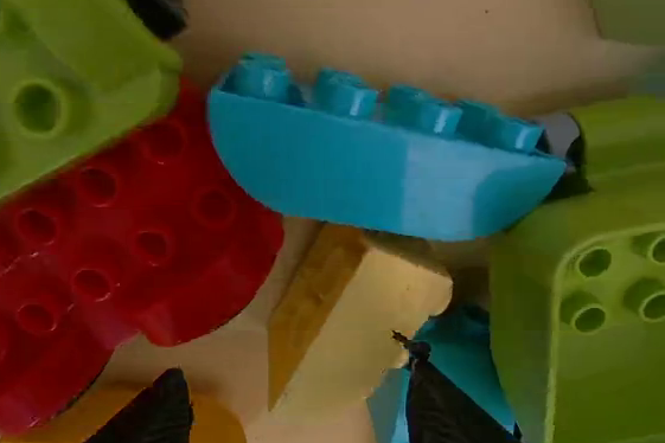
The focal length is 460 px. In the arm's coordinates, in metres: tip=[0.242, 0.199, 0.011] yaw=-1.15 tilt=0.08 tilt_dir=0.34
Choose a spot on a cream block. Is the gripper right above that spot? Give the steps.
Cream block: pixel (363, 318)
Spot straight below the gripper: (297, 369)
Offset right in the image ≈ 0.013 m
Offset up in the image ≈ 0.013 m
Image right, in the arm's axes = (cos(yaw), sin(yaw)) = (cos(-1.15), sin(-1.15)) = (0.408, -0.913)
Image up, in the arm's axes = (-sin(yaw), cos(yaw)) = (0.913, 0.408)
Move = offset right × image right + offset up × image up = 0.013 × (0.408, -0.913) + 0.013 × (0.913, 0.408) = (0.017, -0.007) m
Target = tip + move = (0.242, 0.199) + (0.017, -0.007) = (0.259, 0.192) m
Length of the move = √(0.017² + (-0.007)²) = 0.018 m
Lined up (within 0.02 m)? 0.018 < 0.02, so yes
